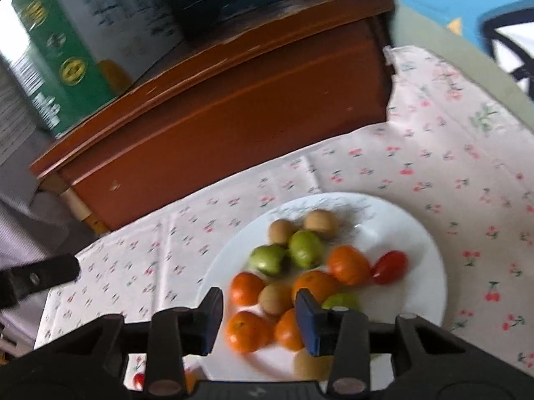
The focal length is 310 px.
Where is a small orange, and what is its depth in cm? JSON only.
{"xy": [247, 285], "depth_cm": 24.6}
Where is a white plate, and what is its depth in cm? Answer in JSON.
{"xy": [376, 226], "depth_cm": 25.4}
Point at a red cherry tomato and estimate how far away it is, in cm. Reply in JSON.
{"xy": [390, 268], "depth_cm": 21.1}
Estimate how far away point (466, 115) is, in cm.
20.6
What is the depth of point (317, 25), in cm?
26.5
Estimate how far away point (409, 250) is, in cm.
22.3
